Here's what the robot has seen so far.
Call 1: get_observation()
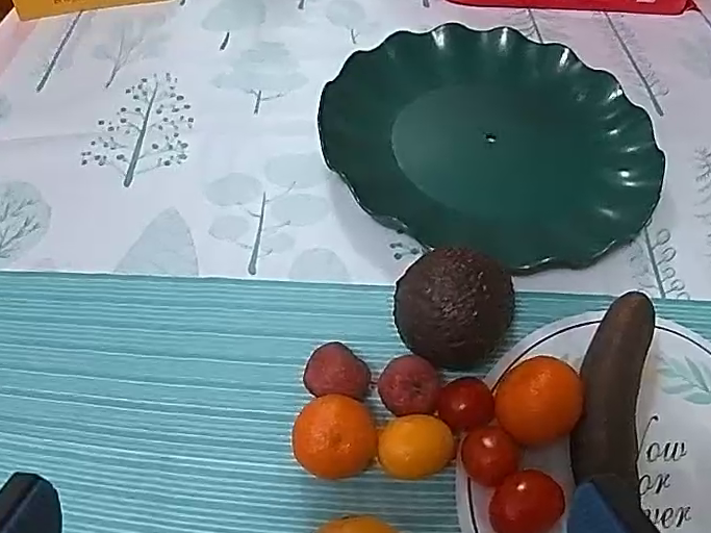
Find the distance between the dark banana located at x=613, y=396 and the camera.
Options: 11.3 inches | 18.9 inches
11.3 inches
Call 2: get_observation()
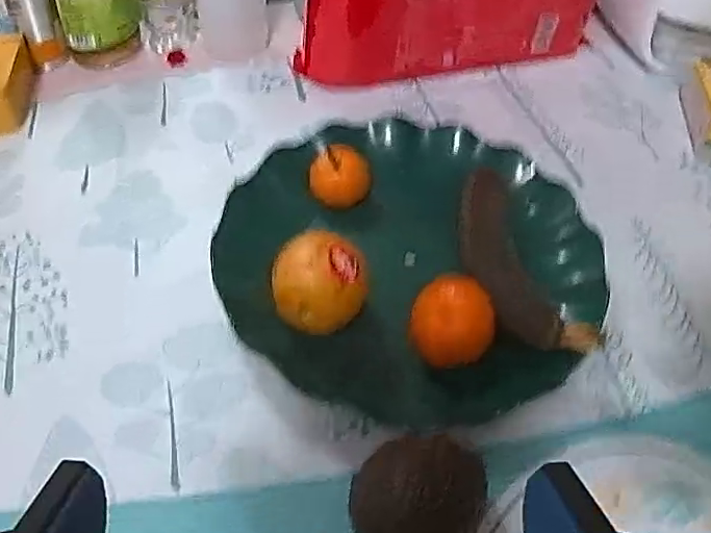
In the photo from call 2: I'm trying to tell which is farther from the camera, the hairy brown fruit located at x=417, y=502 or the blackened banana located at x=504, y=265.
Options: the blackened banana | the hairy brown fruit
the blackened banana
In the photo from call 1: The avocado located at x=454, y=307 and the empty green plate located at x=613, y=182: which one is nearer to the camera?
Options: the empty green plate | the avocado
the avocado
